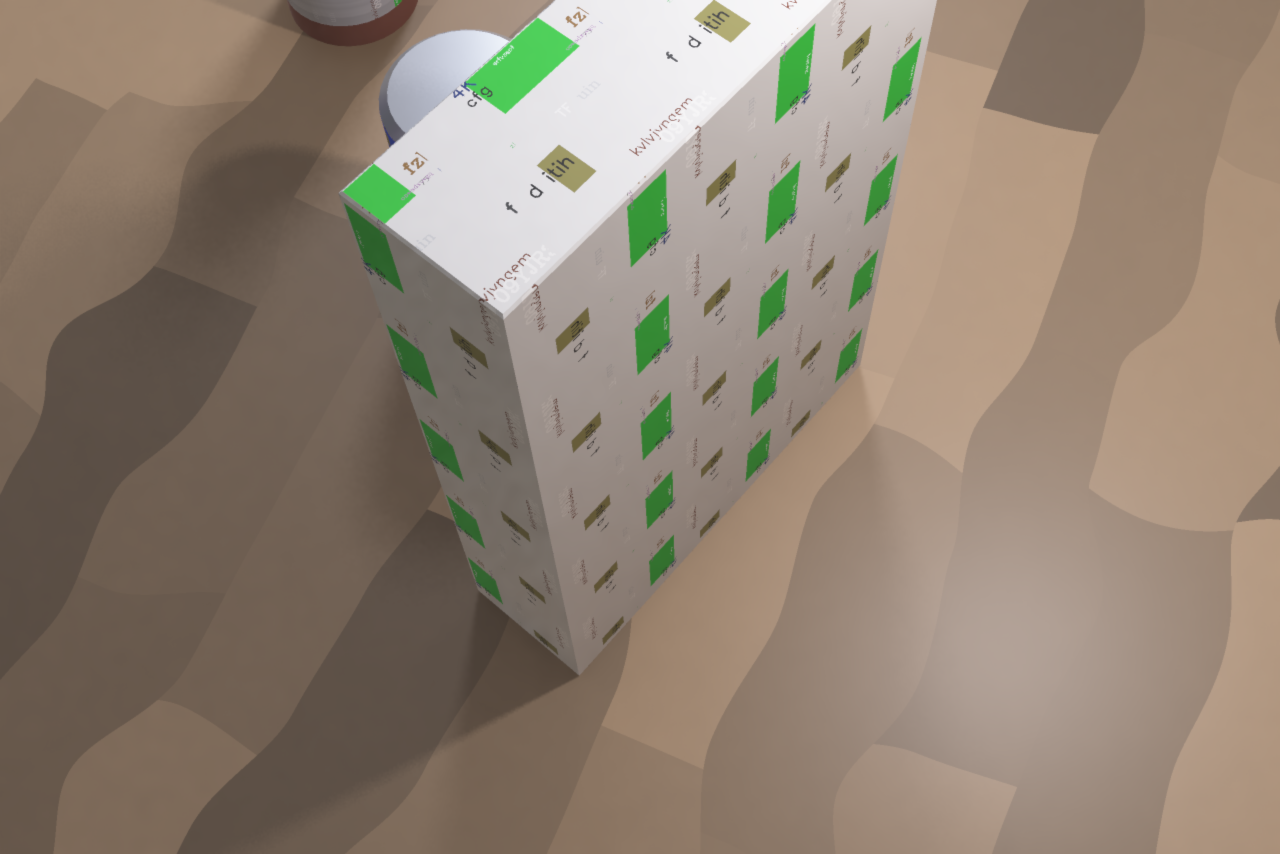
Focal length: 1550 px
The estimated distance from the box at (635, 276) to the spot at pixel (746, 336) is 4.6 in.
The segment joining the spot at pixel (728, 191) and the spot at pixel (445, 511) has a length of 10.6 in.
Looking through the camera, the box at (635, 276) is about 16.3 in away.
